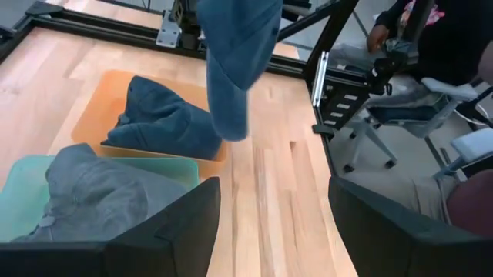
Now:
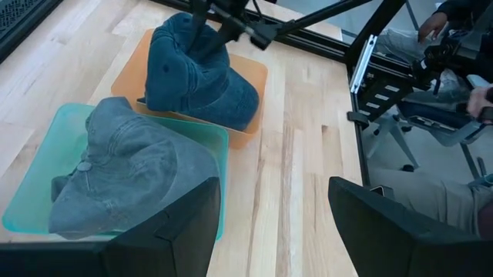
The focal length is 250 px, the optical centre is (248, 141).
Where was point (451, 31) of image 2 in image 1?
[393, 42]
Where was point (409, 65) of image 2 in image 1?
[362, 74]
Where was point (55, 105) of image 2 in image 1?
[11, 160]
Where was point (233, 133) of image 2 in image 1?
[202, 163]
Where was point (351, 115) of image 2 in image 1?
[316, 127]
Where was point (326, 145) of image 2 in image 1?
[297, 160]
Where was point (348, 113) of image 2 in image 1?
[313, 126]
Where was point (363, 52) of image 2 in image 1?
[318, 68]
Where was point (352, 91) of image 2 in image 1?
[314, 105]
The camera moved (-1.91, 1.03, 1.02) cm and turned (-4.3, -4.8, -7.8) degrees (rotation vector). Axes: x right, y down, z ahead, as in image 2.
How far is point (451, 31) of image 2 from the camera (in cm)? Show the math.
Same point in image 1: (393, 42)
Lens distortion: small
Corrected for the turn = (393, 42) rotated by (4.3, 4.8, 7.8) degrees = (443, 37)
Parallax in x = 443 - 451 = -8 px, too small to triangulate
Depth by eye ≈ 68.8 cm
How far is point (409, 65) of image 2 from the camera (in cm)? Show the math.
Same point in image 1: (362, 74)
Lens distortion: small
Corrected for the turn = (362, 74) rotated by (4.3, 4.8, 7.8) degrees = (401, 69)
Parallax in x = 401 - 409 = -8 px, too small to triangulate
Depth by eye ≈ 79.2 cm
